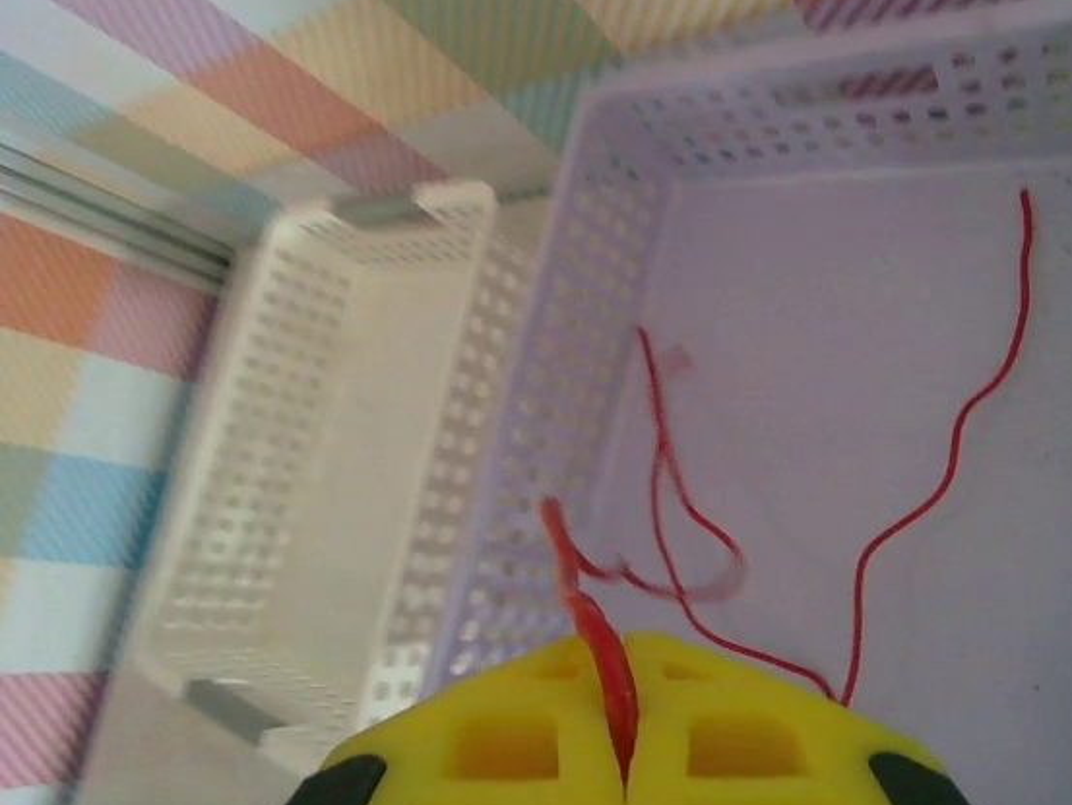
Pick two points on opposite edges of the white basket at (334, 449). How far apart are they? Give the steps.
Physical size: about 29.1 cm
Edge pixels: (253, 741), (402, 200)
Size in pixels = sqrt((402 - 253)^2 + (741 - 200)^2) = 561 px
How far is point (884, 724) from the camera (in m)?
0.290
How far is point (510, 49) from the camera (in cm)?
37.7
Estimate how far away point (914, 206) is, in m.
0.342
